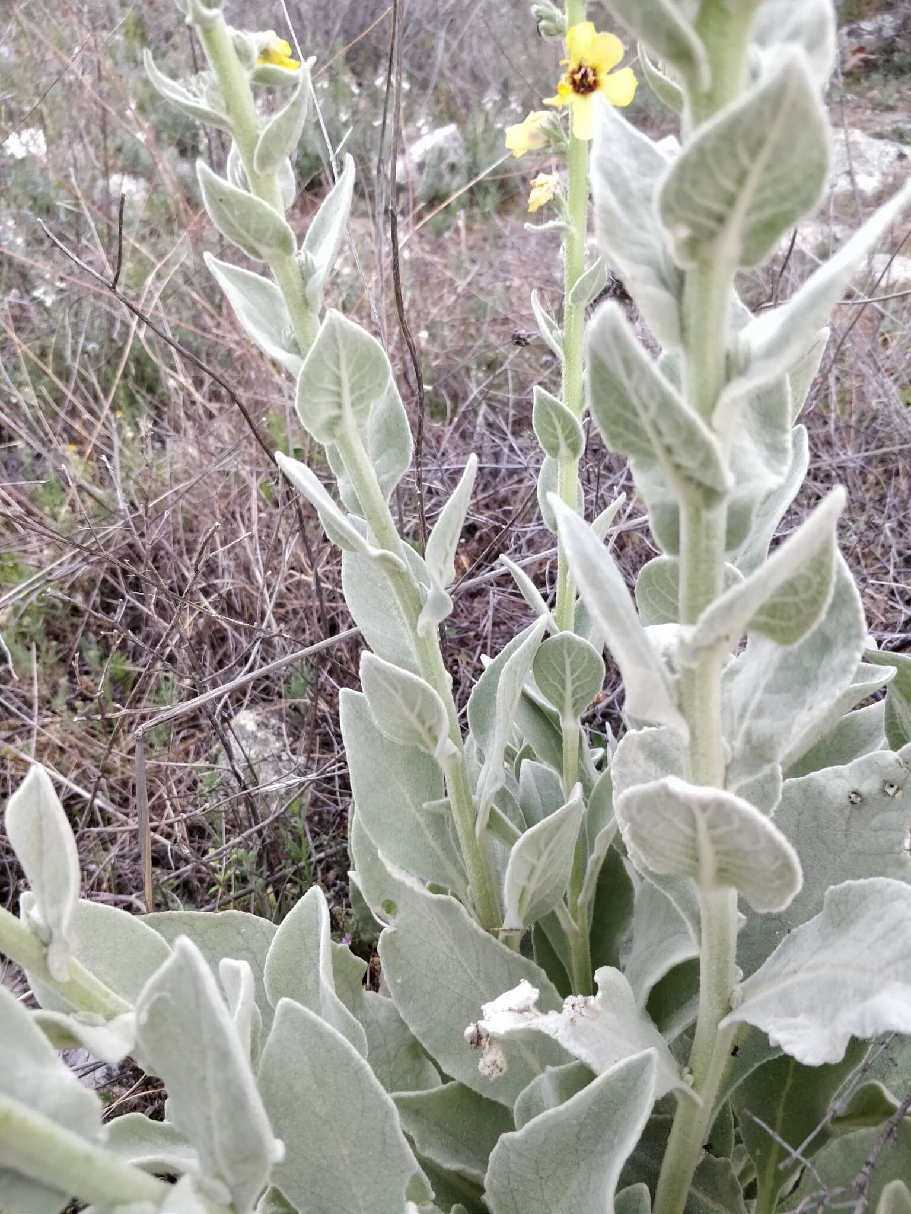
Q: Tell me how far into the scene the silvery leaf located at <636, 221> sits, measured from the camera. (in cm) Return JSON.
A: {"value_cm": 52.0}
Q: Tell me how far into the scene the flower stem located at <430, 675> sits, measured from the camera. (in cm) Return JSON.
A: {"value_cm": 77.1}
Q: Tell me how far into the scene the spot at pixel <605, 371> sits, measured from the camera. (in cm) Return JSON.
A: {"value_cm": 50.0}
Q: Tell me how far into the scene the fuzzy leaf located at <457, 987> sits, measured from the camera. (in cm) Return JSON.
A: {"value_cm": 75.2}
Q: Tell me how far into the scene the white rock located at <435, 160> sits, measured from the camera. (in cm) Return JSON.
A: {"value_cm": 293.2}
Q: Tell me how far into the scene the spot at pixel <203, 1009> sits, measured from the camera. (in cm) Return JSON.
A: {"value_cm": 52.1}
